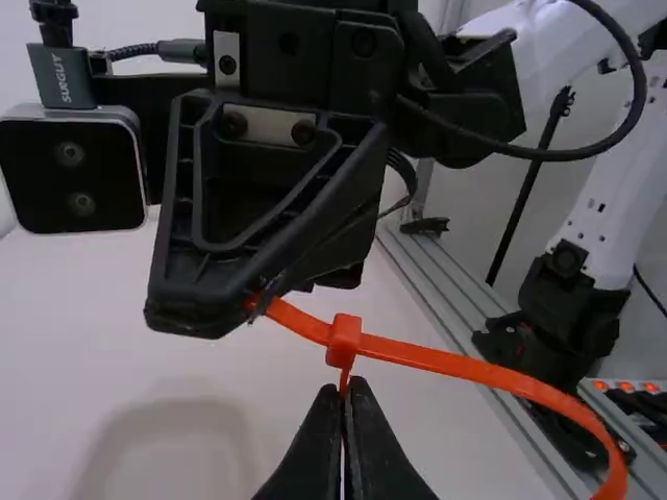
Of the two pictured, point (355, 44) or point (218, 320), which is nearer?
point (218, 320)

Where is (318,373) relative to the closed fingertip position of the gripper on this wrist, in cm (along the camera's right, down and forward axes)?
(-3.0, 11.1, 40.0)

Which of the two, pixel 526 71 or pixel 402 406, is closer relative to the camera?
pixel 526 71

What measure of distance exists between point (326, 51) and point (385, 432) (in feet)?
0.363

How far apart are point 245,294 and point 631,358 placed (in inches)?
67.30

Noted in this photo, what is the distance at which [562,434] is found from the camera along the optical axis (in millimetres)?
408

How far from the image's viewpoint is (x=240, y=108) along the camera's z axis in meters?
0.121

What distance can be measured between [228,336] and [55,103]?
1.413 feet

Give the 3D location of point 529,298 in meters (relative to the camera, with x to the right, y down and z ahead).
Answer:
(0.194, 0.046, 0.419)

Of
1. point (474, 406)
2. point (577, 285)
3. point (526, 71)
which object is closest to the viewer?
point (526, 71)

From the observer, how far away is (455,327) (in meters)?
0.585

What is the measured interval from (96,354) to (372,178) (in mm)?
481

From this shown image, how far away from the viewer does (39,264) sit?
62.9 centimetres

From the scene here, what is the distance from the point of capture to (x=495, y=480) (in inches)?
15.45

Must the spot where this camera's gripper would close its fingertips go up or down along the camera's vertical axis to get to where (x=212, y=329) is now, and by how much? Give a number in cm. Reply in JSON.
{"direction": "up", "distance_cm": 2.0}

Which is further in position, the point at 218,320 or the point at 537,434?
the point at 537,434

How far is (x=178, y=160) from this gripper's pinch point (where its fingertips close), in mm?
71

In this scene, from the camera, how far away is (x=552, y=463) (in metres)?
0.398

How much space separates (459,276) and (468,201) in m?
0.340

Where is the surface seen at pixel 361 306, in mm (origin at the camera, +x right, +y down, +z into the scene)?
(29, 83, 645)

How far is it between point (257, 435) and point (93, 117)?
1.143ft

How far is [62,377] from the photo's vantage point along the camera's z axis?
43.6 centimetres

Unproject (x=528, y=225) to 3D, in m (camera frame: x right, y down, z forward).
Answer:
(0.435, -0.067, 0.947)

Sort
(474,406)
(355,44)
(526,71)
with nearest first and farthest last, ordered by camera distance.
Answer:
1. (355,44)
2. (526,71)
3. (474,406)

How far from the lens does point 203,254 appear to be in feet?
0.271

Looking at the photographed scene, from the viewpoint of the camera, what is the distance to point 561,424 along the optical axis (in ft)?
1.365

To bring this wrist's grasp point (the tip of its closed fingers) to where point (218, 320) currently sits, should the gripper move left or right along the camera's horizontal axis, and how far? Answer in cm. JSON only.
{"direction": "left", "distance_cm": 2.4}
